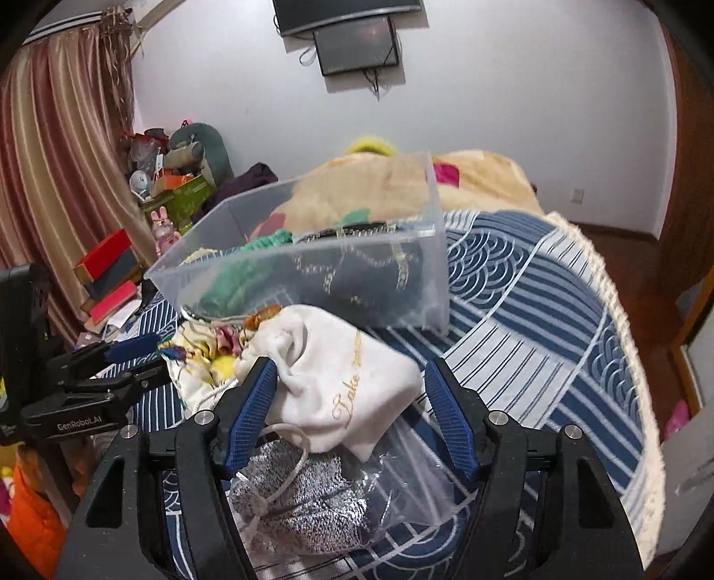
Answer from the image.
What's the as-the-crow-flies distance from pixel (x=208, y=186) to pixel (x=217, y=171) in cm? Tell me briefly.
Best guess: 11.0 cm.

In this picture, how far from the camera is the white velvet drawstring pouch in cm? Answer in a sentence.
I'd estimate 12.0 cm.

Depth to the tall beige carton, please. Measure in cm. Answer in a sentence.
I can't tell, because I don't see any tall beige carton.

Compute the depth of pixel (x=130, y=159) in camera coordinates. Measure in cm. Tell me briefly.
Depth: 133.9 cm.

